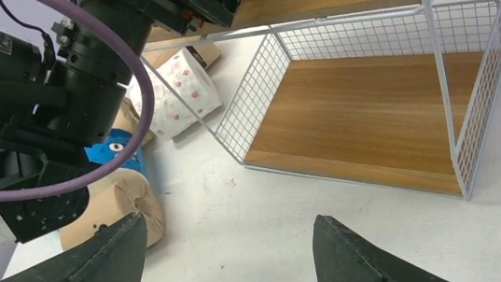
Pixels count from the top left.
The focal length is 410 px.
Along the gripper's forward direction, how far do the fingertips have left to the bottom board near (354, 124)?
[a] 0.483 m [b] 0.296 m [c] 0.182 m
b

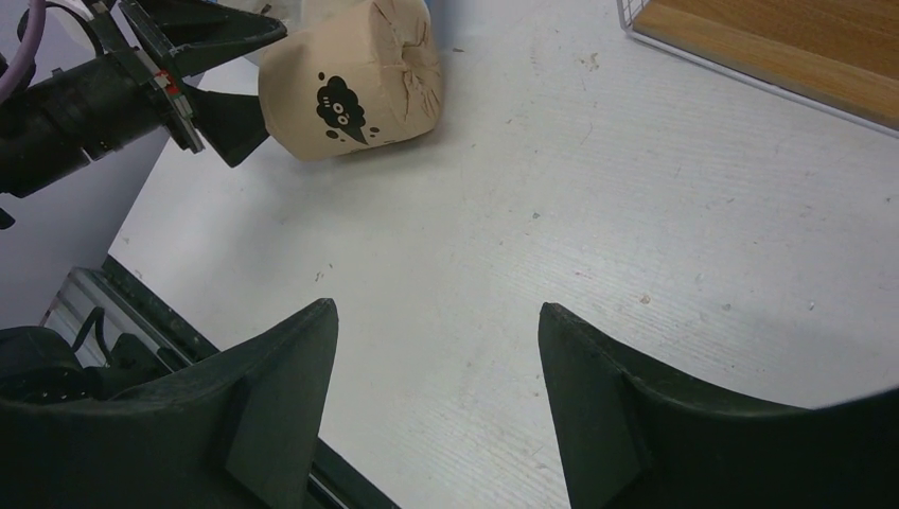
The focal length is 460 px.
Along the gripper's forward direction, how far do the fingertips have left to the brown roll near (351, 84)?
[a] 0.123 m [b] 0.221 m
b

